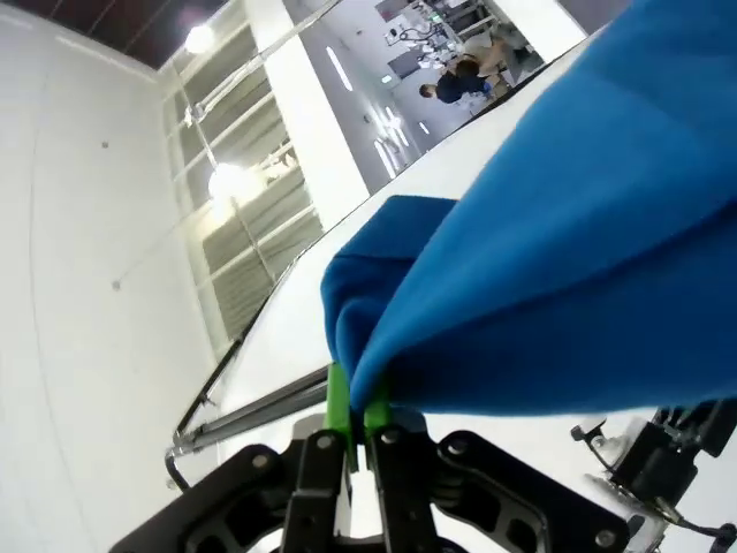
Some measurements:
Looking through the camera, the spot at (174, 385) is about 2.71 meters away.
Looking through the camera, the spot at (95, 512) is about 1.85 meters away.
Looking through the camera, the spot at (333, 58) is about 3.13 meters away.
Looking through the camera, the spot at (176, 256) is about 3.16 meters away.
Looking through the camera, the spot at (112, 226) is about 2.73 meters away.
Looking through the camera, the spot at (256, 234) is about 3.38 meters away.
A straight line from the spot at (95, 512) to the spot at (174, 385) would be 1.10 meters long.
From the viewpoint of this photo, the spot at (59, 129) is 2.50 meters away.
